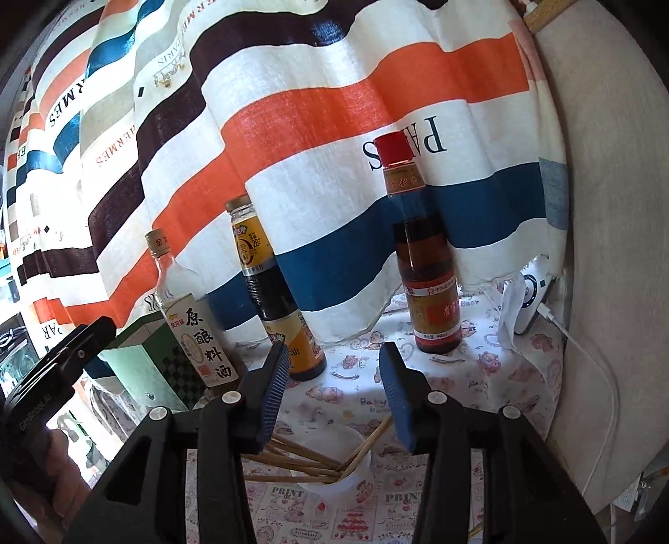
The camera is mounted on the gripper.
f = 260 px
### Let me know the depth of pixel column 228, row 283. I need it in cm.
approx. 32.9 centimeters

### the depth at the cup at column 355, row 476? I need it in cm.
approx. 21.4 centimeters

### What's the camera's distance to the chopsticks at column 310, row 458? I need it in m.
approx. 0.265 meters

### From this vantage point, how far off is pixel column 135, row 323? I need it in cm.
approx. 40.9 centimeters

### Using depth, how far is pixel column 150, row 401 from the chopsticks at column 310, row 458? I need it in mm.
approx. 304 millimeters

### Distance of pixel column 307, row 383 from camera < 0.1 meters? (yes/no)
no

